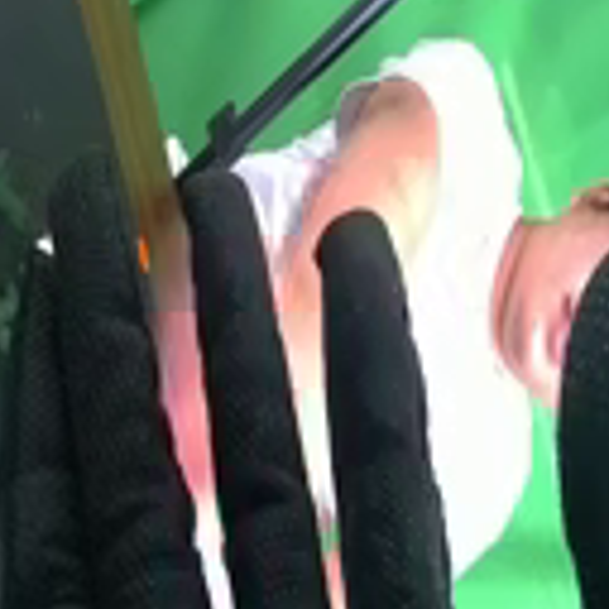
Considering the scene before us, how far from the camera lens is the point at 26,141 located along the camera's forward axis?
31.3cm

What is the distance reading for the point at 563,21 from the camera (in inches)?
54.83

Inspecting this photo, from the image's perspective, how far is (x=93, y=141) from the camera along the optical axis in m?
0.405

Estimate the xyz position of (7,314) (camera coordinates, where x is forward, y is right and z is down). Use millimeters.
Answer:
(256, -150, 2)

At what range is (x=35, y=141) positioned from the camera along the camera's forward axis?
32.4cm

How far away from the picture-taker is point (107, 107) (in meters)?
0.447

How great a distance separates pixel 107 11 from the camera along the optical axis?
1.655 ft

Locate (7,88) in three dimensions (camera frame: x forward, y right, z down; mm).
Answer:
(308, -177, -73)

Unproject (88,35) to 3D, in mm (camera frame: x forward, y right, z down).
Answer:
(445, -182, -127)

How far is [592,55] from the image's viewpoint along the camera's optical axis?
1387mm

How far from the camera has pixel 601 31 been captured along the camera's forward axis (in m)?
1.382

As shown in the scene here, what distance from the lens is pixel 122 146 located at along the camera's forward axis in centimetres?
46.0
